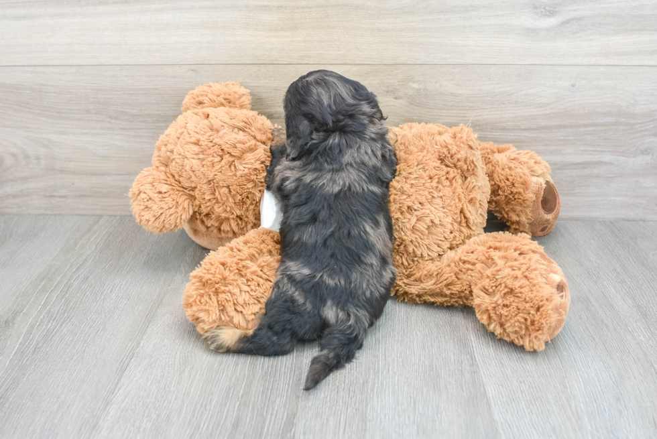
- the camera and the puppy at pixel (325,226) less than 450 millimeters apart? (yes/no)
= No.
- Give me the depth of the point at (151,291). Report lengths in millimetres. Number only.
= 671
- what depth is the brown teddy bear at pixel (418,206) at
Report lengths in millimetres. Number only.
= 625
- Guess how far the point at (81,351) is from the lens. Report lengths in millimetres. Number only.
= 590
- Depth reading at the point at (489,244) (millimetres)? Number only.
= 620
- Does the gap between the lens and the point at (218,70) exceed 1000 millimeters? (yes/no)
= No.
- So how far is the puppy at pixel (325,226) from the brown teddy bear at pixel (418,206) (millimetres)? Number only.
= 95
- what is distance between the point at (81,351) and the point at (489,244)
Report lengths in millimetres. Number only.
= 369
